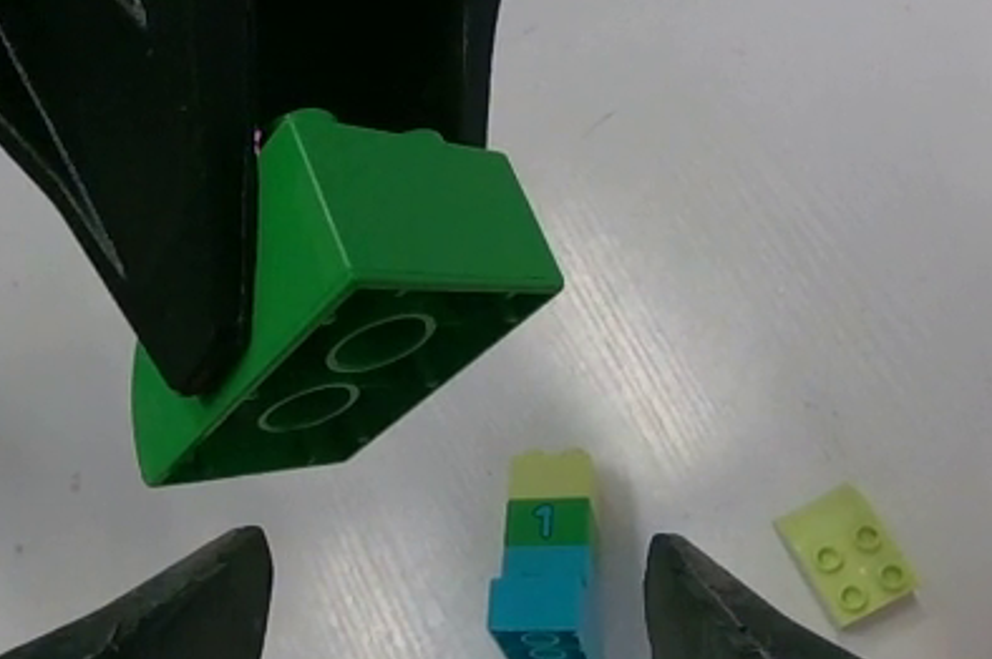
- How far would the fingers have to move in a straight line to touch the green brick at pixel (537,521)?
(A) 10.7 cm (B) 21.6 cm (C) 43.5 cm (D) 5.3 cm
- B
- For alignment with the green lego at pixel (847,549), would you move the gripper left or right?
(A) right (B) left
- A
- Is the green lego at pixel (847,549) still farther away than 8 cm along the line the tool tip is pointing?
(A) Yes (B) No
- A
